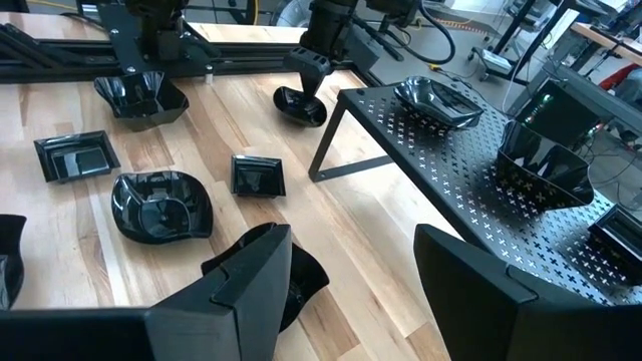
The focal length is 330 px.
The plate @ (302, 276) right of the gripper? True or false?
false
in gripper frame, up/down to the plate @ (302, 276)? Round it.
14 centimeters down
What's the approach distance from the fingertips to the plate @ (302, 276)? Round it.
16 centimeters
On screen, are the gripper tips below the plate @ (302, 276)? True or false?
false
